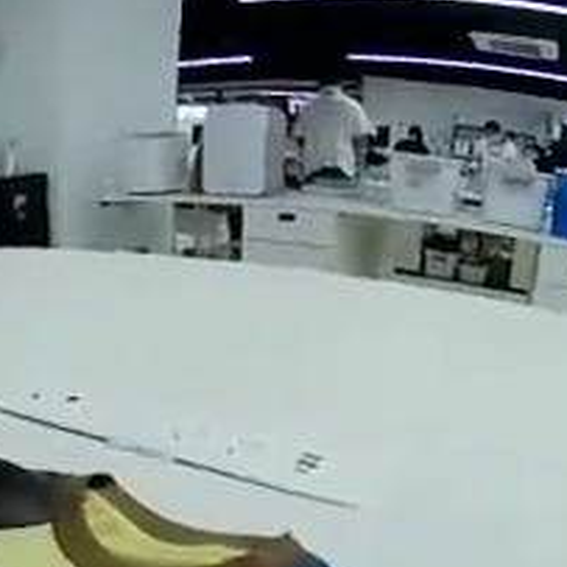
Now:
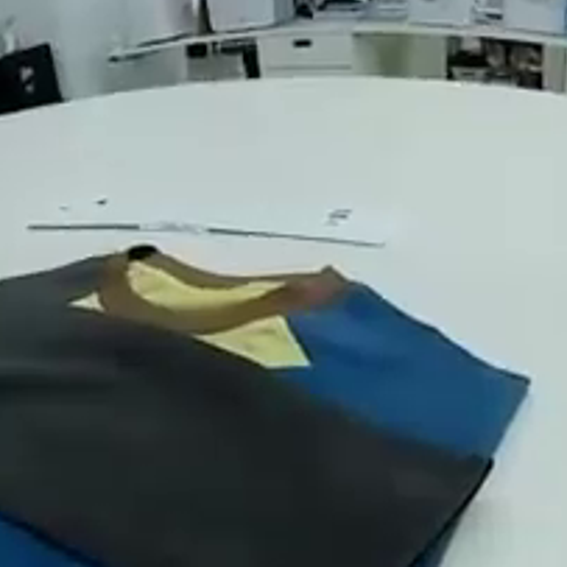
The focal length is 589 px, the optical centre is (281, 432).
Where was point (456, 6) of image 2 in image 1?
[439, 194]
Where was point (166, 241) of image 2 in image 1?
[128, 469]
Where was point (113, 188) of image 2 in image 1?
[86, 383]
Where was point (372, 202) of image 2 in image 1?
[343, 436]
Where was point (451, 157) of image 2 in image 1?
[421, 392]
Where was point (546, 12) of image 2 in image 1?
[523, 205]
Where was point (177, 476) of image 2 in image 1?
out of view
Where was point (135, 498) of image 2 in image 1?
out of view
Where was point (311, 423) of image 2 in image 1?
out of view
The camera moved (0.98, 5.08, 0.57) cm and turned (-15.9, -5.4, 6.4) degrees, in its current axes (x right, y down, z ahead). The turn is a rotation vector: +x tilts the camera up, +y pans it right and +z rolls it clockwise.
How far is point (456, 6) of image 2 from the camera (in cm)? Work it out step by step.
Same point in image 1: (439, 194)
Lens distortion: too large to triangulate
Estimated depth ≈ 163.9 cm
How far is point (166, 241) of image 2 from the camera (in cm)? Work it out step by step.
Same point in image 1: (128, 469)
Lens distortion: too large to triangulate
Estimated depth ≈ 36.1 cm
